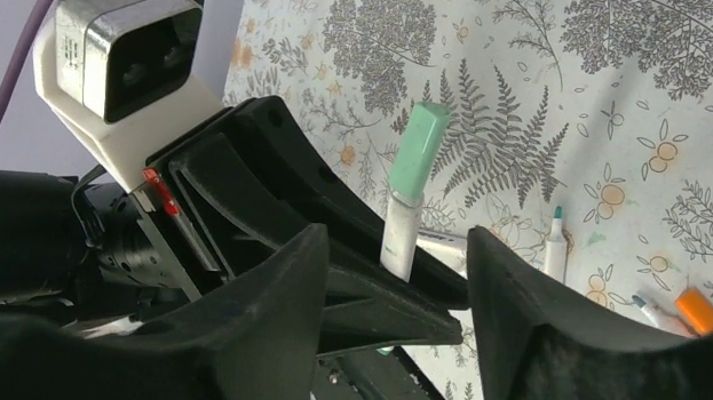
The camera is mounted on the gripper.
Q: Is the claim 'the orange cap located at <696, 310> is nearer the camera than the green cap located at <426, 127>' false?
A: Yes.
Q: To put the green cap located at <426, 127> on the opposite side of the orange cap located at <696, 310> in the camera's view, should it be moved right or left?
A: Right.
Q: Seen from the reverse side of a transparent slide of this photo, which side of the green cap located at <426, 127> is the orange cap located at <696, 310> on: right or left?
A: Left.
Q: If this were one lens of a stereo pair, which would show the larger disparity between left and right images: the green cap located at <426, 127> or the orange cap located at <696, 310>?
A: The green cap.
